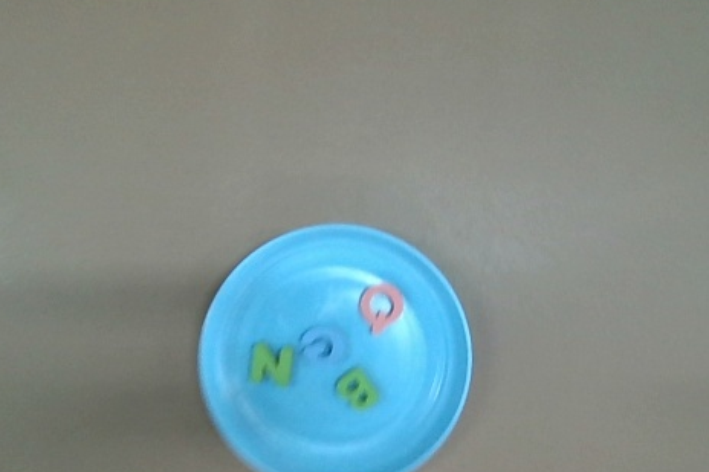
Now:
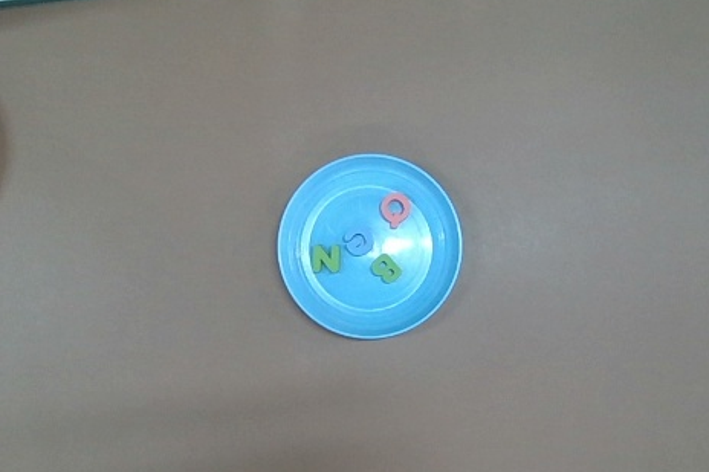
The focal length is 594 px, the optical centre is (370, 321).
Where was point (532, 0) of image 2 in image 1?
[613, 25]
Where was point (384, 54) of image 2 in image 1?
[390, 73]
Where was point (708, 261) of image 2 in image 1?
out of view
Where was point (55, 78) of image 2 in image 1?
out of view
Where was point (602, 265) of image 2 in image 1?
[655, 413]
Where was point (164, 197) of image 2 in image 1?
[38, 244]
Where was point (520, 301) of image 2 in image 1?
[538, 451]
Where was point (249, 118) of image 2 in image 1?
[179, 141]
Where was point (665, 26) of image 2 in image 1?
out of view
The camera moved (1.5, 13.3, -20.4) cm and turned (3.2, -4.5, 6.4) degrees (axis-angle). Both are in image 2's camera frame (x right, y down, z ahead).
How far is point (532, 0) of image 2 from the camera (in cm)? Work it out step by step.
In image 1: (613, 25)
Lens distortion: small
Corrected for the turn = (613, 25) rotated by (-3.2, 4.5, -6.4) degrees = (628, 29)
Shift in x = 628 - 532 = 96 px
Pixels from centre = 628 - 370 = 258 px
Depth = (focal length * move right - pixels from centre * move ahead) / shift = (594 * 1.5 - 258 * (-20.4)) / 96 = (891 - (-5263.2)) / 96 = 6154.2 / 96 = 64.1 cm
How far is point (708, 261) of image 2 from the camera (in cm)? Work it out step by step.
In image 1: out of view, so can't triangulate
Estimated depth: about 64.4 cm
